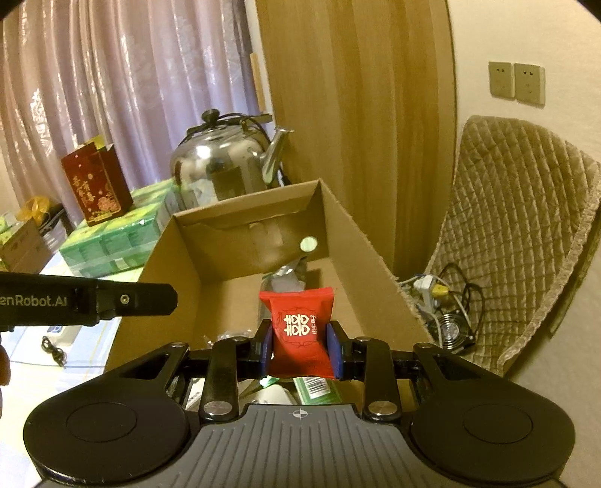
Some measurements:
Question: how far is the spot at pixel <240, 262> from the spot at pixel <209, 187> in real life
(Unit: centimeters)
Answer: 19.5cm

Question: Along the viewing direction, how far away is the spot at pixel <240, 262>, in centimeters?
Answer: 42.1cm.

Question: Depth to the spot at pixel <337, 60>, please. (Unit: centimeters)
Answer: Somewhere near 52.8cm.

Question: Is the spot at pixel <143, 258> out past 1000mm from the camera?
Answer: nope

